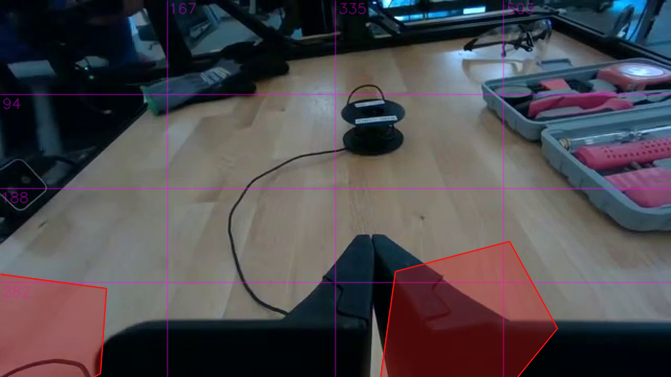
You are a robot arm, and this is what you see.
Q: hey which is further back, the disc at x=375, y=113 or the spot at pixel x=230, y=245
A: the disc at x=375, y=113
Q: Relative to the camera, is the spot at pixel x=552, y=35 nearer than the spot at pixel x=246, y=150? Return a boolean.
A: false
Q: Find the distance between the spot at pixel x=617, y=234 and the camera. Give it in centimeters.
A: 24.0 centimetres
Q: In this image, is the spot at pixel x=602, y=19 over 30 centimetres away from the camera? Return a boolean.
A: true
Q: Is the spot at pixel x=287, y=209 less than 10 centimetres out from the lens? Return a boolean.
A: false
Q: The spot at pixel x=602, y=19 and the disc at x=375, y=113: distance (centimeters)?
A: 49.0 centimetres
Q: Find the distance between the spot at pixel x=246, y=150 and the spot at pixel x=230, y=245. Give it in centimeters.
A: 15.4 centimetres
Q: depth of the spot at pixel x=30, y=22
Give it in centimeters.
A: 64.3 centimetres
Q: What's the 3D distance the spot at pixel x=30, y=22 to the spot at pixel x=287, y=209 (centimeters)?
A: 72.2 centimetres
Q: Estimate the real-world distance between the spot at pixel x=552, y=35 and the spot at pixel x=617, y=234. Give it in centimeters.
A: 50.7 centimetres
